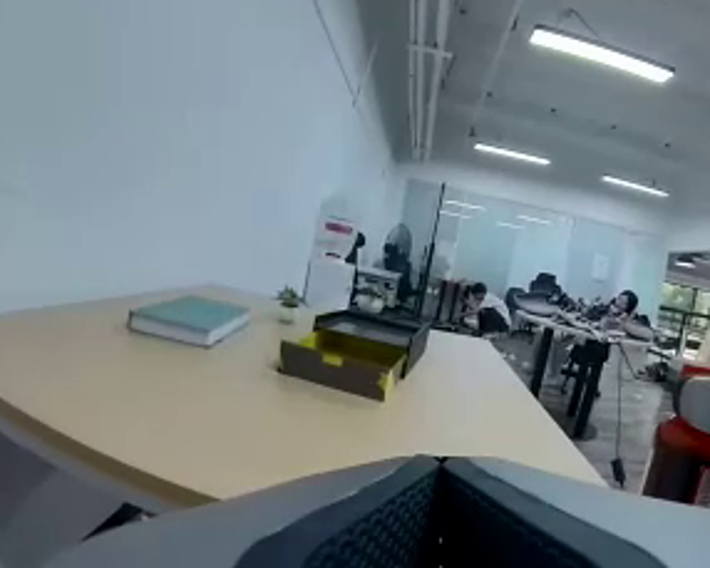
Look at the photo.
Along the camera's viewing axis, pixel (415, 3) is 232.5 cm out.
The camera is separated from pixel (214, 90) by 118.7 cm.
The actual distance between pixel (403, 23) and pixel (445, 447) is close to 492.8 cm.
When pixel (403, 23) and pixel (281, 373) are compared by camera distance, the farther is pixel (403, 23).
The straight-line distance between pixel (495, 182) and pixel (281, 373) is 494.3 cm.
The nearer to the camera, of pixel (445, 447) and pixel (495, 182), is pixel (445, 447).
Straight-line distance, pixel (415, 3) to pixel (120, 286): 266.6 cm.
Relative to the camera, pixel (120, 286) sits at a depth of 98.9 cm.
